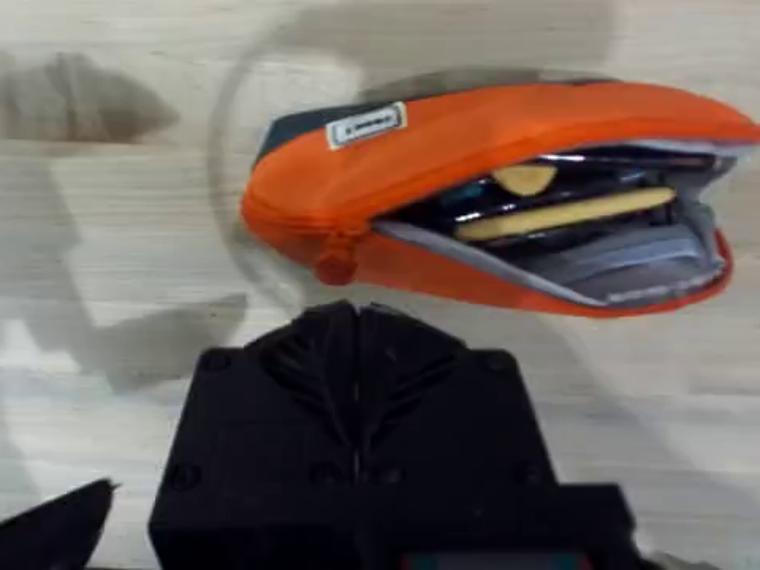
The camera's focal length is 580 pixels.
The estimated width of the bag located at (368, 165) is 9.4 centimetres.
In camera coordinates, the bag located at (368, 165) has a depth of 24.2 centimetres.
